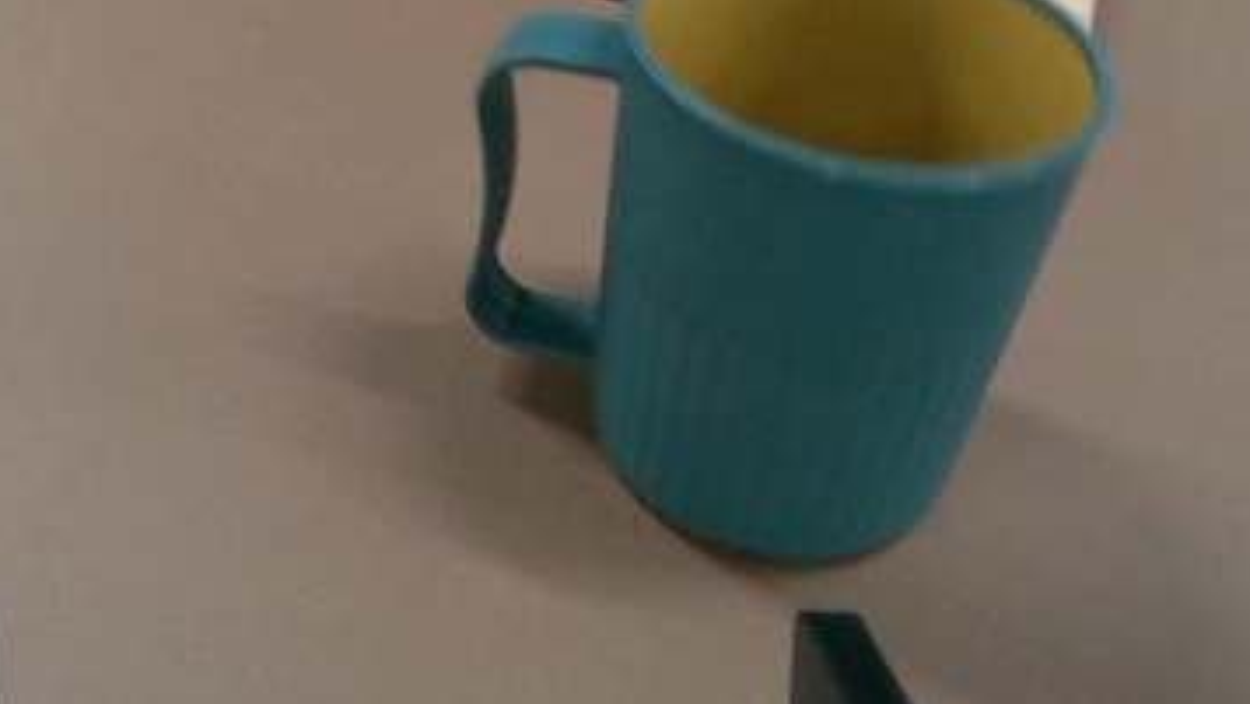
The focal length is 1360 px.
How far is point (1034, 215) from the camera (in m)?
0.212
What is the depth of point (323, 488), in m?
0.270
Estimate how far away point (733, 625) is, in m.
0.251
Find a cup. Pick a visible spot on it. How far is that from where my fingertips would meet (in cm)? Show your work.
Where the fingertips would meet: at (391, 689), depth: about 16.4 cm
Cup: at (866, 117), depth: about 27.6 cm
Forward = object depth - fingertip depth = 27.6 - 16.4 = 11.2 cm
Right of the fingertips: about 9.0 cm
Down from the fingertips: about -7.4 cm
Total distance = sqrt(forward^2 + right^2 + down^2) = sqrt(11.2^2 + 9.0^2 + (-7.4)^2) = 16.2 cm
